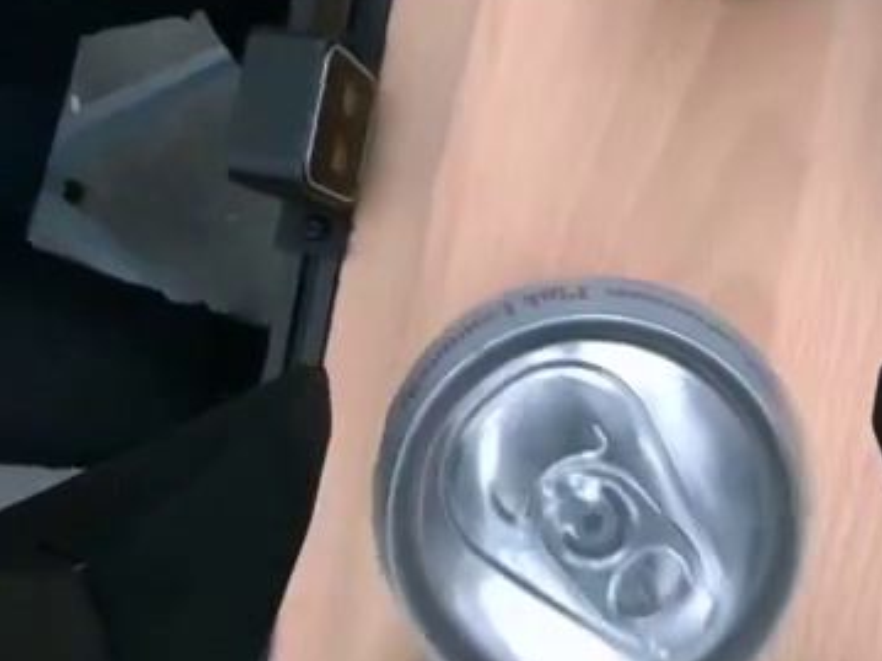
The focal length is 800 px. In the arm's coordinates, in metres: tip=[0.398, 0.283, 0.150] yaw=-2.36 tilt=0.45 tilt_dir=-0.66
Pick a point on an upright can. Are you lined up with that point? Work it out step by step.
Upright can: at (590, 509)
Where the gripper would land: (613, 391)
Error right in the picture ≈ -0.003 m
Error up in the picture ≈ -0.014 m
Picture right, in the arm's axes = (cos(yaw), sin(yaw)) = (cos(-2.36), sin(-2.36)) = (-0.710, -0.704)
Picture up, in the arm's axes = (-sin(yaw), cos(yaw)) = (0.704, -0.710)
Move = error right × picture right + error up × picture up = -0.003 × (-0.710, -0.704) + (-0.014) × (0.704, -0.710) = (-0.008, 0.012) m
New position = tip + move = (0.398, 0.283) + (-0.008, 0.012) = (0.390, 0.295) m
Distance to move = √((-0.008)² + 0.012²) = 0.014 m
Lined up (within 0.02 m)? 0.014 < 0.02, so yes
